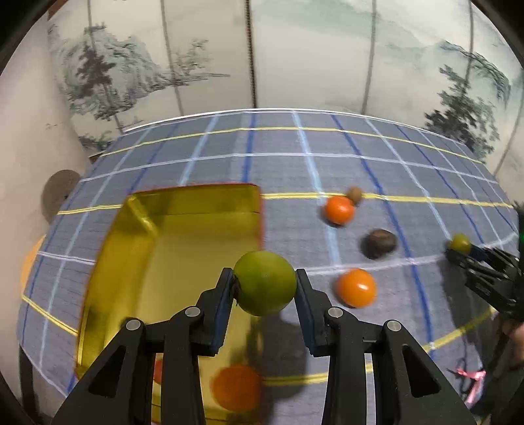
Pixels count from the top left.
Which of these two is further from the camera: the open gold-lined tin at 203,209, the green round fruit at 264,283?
I'd go with the open gold-lined tin.

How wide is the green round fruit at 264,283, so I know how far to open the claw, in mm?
Looks like 31 mm.

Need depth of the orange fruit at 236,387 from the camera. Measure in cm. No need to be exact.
11 cm.

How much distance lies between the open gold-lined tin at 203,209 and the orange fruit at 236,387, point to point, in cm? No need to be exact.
About 20 cm.

